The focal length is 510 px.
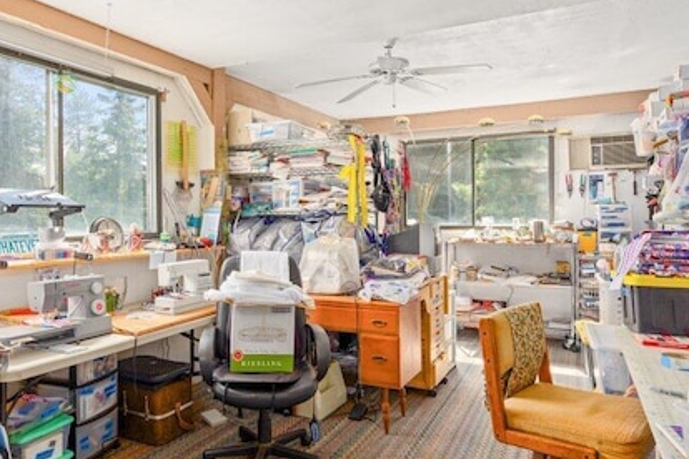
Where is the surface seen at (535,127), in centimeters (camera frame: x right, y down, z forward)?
(207, -113, 595)

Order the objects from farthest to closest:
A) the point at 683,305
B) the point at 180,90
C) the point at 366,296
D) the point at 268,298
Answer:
the point at 180,90, the point at 366,296, the point at 268,298, the point at 683,305

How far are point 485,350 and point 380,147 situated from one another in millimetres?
2349

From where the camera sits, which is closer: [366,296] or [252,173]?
[366,296]

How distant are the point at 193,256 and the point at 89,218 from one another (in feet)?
2.45

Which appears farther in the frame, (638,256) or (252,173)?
(252,173)

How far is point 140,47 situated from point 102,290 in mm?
1796

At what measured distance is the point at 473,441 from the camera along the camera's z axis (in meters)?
3.00

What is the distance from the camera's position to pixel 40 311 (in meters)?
2.30

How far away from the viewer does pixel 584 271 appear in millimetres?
5220

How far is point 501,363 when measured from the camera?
1.72m

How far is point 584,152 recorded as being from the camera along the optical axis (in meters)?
5.78

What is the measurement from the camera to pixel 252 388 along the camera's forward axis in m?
2.36

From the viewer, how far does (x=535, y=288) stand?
546 centimetres

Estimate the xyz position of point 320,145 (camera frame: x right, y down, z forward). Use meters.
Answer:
(-0.19, -0.61, 3.71)

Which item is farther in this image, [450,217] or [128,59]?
[450,217]

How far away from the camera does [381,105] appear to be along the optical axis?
233 inches

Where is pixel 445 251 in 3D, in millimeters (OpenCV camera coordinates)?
(1027, 236, 5539)

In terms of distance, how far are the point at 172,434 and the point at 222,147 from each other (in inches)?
85.9

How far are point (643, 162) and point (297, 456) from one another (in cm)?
477

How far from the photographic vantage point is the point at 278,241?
12.4 ft

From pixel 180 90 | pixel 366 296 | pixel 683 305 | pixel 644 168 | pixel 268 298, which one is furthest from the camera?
pixel 644 168

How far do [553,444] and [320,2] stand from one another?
7.85 ft
